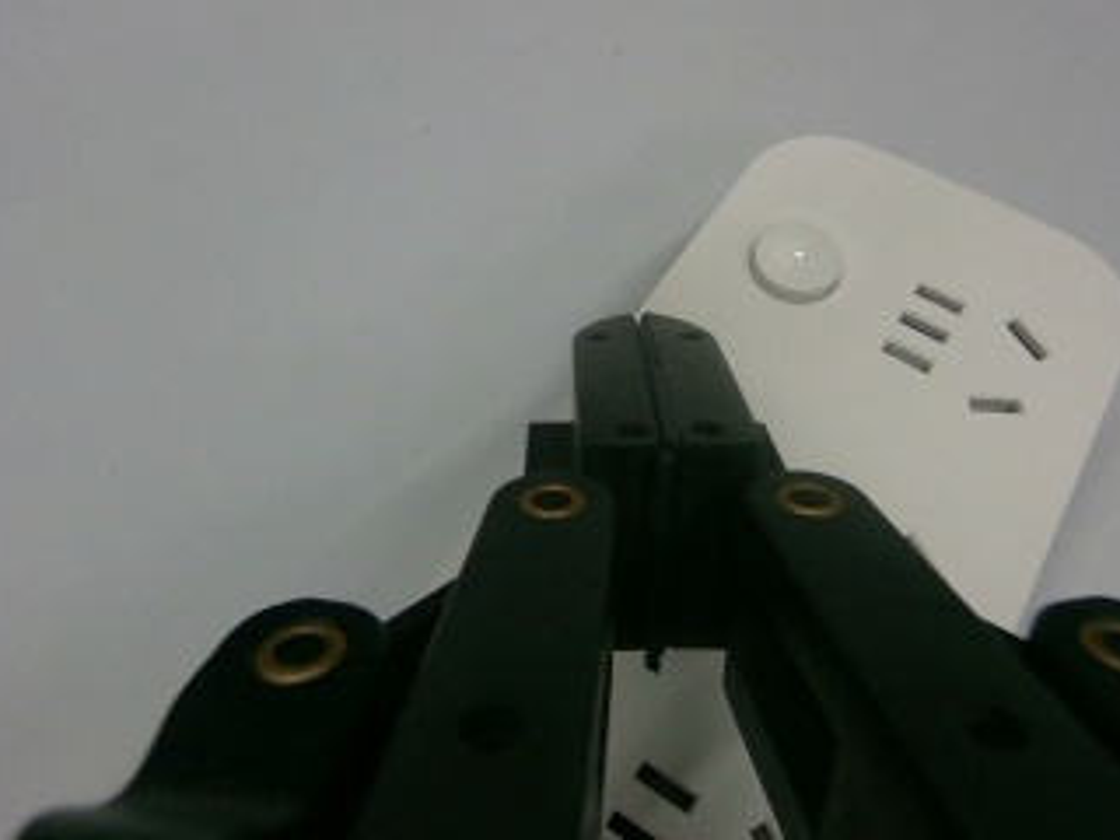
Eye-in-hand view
Side to side, the width of the round button is about 1.5 cm.
The direct distance between the round button at (792, 253) and the power strip at (922, 323) works out to 2.3 cm.
